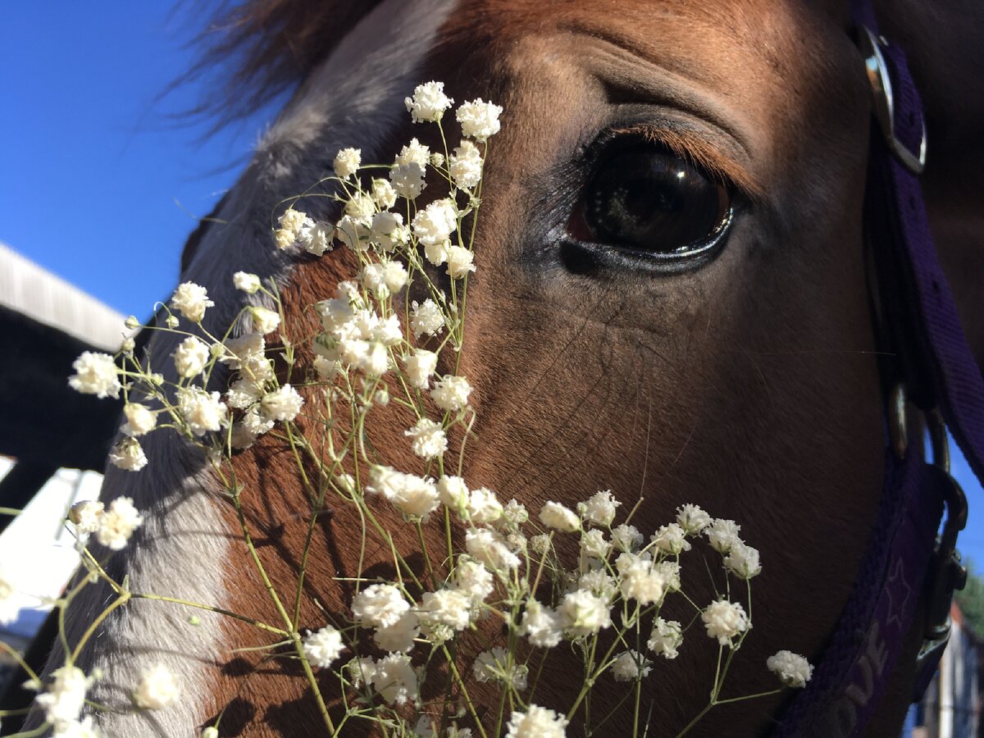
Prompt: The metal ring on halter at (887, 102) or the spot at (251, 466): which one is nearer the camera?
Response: The spot at (251, 466)

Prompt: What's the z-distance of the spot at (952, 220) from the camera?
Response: 11.9 inches

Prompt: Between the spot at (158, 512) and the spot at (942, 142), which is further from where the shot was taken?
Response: The spot at (942, 142)

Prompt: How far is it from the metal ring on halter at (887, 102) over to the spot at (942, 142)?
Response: 1.5 inches

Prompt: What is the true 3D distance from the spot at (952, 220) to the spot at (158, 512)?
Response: 9.6 inches

